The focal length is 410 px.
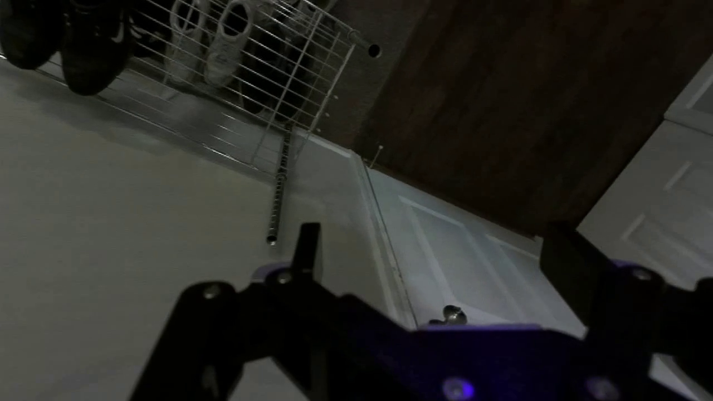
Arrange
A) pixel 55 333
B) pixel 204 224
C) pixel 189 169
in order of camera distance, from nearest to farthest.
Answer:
pixel 55 333 → pixel 204 224 → pixel 189 169

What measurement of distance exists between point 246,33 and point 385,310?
87.3 centimetres

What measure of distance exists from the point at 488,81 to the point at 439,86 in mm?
191

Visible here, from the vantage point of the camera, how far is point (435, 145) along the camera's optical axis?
5.406 ft

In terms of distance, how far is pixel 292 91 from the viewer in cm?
120.2

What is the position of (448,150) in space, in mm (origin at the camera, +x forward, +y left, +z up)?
(1667, -365, 208)

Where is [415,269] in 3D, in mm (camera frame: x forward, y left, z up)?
(1064, -146, -178)

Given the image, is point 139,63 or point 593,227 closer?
point 139,63

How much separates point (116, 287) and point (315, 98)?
3.458 feet

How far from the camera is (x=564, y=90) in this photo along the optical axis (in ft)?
5.290

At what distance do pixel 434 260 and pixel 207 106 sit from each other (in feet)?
2.757

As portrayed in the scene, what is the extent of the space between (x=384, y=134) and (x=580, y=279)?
1.496m

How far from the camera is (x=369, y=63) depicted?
1.479 metres

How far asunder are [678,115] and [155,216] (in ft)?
6.371

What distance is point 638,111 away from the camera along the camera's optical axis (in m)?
1.684

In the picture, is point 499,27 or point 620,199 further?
point 620,199

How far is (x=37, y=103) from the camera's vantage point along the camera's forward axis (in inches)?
32.54

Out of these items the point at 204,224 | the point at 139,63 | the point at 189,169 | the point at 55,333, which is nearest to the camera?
the point at 55,333

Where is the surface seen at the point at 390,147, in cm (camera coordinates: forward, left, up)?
(162.8, -12.4, 21.6)

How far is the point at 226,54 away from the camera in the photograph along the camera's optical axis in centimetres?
119.8

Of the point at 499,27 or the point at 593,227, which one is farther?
the point at 593,227

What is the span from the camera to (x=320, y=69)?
138.7 centimetres

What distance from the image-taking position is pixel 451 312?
85.7 cm
